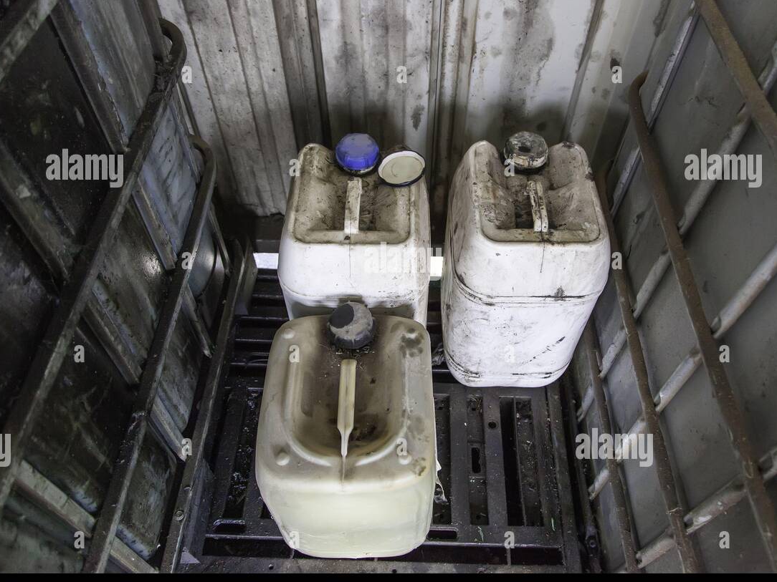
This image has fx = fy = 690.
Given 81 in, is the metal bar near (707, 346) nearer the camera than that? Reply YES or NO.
YES
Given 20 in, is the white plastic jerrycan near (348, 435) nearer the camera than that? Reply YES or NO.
NO
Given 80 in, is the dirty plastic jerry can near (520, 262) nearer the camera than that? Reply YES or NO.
YES
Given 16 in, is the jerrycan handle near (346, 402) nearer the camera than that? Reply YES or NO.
NO
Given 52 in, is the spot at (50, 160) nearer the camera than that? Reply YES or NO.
YES
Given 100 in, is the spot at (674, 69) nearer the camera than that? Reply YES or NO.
YES
